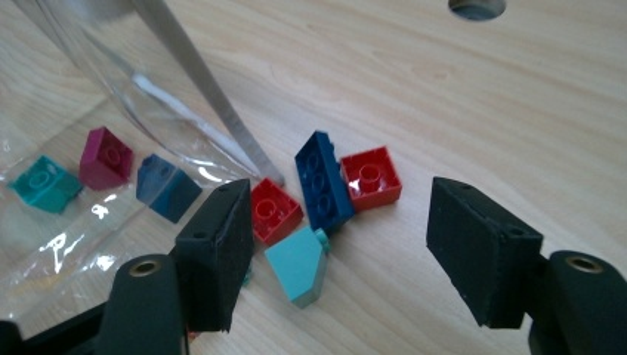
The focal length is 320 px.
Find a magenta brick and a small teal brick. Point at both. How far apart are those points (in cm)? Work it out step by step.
Magenta brick: pixel (107, 154), depth ≈ 23.3 cm
Small teal brick: pixel (46, 187), depth ≈ 23.3 cm
Gap in the image plane ≈ 5.1 cm
Depth gap = 23.3 - 23.3 = 0.0 cm
Straight-line distance = √(gap in the image plane² + depth gap²) = √(5.1² + 0.0²) = 5.1 cm
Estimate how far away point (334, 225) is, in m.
0.20
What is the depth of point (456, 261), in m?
0.09
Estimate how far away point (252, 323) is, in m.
0.19
